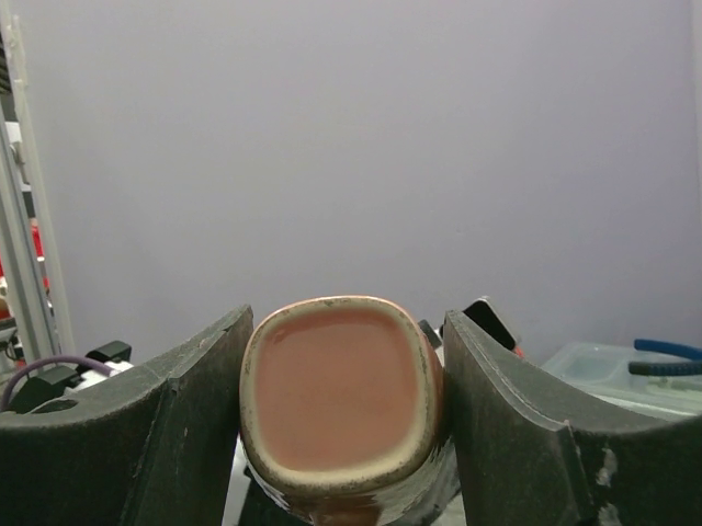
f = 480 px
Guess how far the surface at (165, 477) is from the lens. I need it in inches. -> 3.4
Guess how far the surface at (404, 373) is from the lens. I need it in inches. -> 4.2
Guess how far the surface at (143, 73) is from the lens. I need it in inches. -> 26.9
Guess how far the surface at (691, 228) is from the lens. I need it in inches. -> 30.4
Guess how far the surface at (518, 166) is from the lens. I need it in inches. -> 28.7
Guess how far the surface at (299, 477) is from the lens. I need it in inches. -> 3.9
